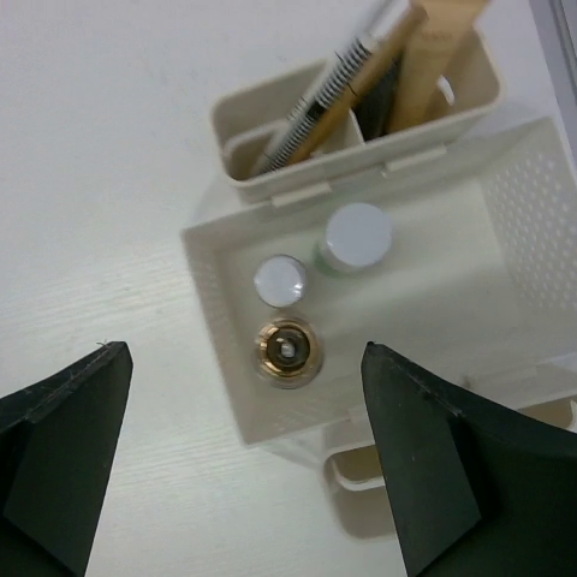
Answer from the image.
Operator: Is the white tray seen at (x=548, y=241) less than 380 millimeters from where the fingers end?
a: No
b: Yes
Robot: b
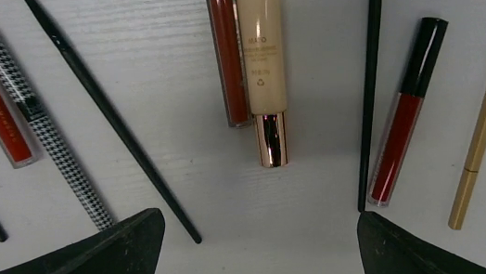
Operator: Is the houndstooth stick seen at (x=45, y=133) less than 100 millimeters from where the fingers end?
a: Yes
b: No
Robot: b
